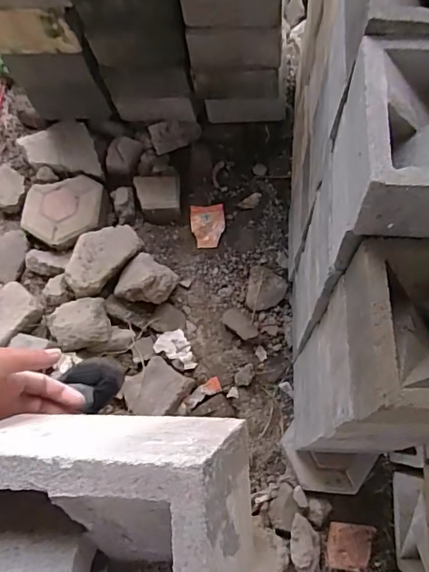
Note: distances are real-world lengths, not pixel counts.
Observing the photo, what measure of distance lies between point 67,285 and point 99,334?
0.465ft

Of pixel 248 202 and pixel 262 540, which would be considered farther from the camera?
pixel 248 202

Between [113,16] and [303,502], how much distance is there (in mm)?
1082

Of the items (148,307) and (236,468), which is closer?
(236,468)

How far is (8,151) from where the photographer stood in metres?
1.335

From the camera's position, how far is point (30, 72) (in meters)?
1.196

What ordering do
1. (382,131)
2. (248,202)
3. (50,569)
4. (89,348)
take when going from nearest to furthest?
(50,569), (382,131), (89,348), (248,202)

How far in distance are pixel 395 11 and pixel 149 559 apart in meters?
0.587

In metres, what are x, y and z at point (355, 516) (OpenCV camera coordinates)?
(0.321, 0.526, 1.007)

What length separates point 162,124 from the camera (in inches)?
50.77

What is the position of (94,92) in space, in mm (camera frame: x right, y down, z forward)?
(-292, -469, 1251)

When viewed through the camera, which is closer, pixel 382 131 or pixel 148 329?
pixel 382 131

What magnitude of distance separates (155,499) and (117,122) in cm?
122.9

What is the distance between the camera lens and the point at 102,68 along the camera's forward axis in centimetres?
114.7

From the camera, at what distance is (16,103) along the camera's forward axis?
138.3 centimetres

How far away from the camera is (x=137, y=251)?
118.5 centimetres

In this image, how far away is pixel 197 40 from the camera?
1.084 m

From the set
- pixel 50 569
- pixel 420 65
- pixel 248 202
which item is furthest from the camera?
pixel 248 202

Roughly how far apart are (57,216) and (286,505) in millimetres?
877

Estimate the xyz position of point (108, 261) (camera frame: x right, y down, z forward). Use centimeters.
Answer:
(-24.9, -5.1, 115.3)

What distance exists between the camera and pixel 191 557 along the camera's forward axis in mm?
249

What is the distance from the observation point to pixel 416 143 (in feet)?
1.734

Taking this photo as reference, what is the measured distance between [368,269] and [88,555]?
1.300 feet
